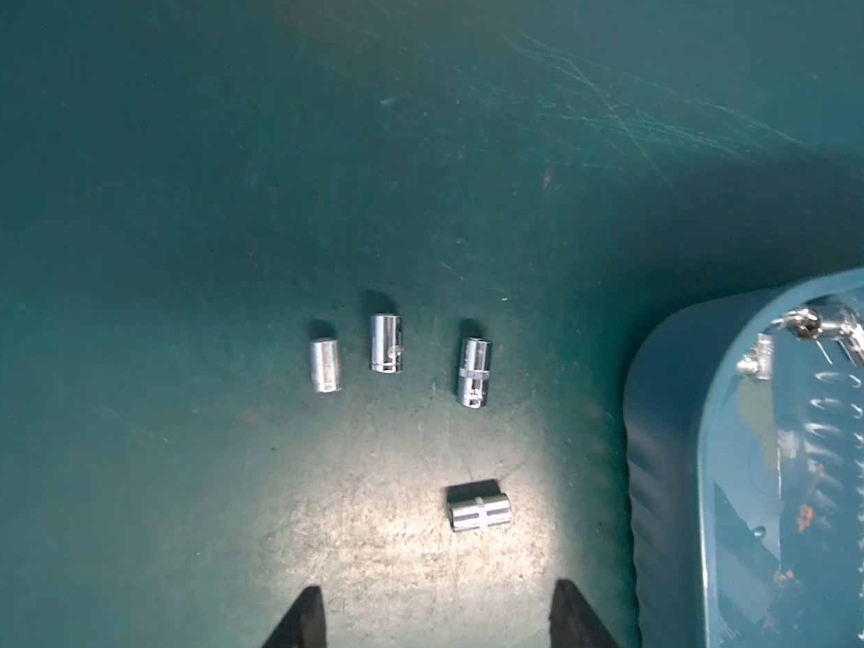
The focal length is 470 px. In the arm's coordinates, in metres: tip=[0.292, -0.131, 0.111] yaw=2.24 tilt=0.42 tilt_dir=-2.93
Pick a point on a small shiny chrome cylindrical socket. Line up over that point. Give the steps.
Small shiny chrome cylindrical socket: at (475, 354)
Going straight down, the gripper lands at: (394, 416)
Offset right in the picture ≈ 0.031 m
Offset up in the picture ≈ 0.025 m
Picture right, in the arm's axes = (cos(yaw), sin(yaw)) = (cos(2.24), sin(2.24)) = (-0.620, 0.784)
Picture up, in the arm's axes = (-sin(yaw), cos(yaw)) = (-0.784, -0.620)
Move = offset right * picture right + offset up * picture up = 0.031 * (-0.620, 0.784) + 0.025 * (-0.784, -0.620) = (-0.039, 0.009) m
New position = tip + move = (0.292, -0.131) + (-0.039, 0.009) = (0.253, -0.122) m
Length of the move = sqrt((-0.039)^2 + 0.009^2) = 0.040 m
Lined up to begin with (within 0.02 m)? 0.040 >= 0.02, so no
